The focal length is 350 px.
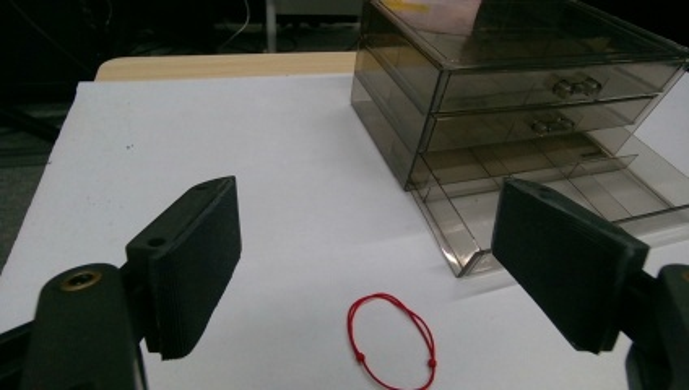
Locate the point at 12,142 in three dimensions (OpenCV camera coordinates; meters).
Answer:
(-0.986, -0.158, 1.039)

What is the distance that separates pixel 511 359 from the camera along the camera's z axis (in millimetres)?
199

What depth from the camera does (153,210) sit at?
24.3 centimetres

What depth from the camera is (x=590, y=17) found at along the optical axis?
325 mm

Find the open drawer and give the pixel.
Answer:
(569,190)

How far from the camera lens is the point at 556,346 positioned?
20.7cm

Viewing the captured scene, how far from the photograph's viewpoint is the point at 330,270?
22.6cm

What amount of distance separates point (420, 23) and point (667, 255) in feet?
0.840

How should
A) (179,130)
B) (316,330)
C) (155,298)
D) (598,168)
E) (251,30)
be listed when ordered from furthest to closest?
(251,30), (598,168), (179,130), (316,330), (155,298)

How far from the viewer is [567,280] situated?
7.9cm

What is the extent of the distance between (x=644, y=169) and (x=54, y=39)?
4.758 ft

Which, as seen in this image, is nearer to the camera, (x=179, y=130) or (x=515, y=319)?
(x=515, y=319)

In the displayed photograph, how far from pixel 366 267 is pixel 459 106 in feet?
0.404

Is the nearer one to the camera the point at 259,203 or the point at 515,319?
the point at 515,319

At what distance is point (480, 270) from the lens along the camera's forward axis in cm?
23.3

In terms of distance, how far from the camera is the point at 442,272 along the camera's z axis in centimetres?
23.4

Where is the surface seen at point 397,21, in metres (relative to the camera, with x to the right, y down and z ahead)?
(0.038, -0.127, 0.257)

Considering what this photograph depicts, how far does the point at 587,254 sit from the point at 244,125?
0.968 ft
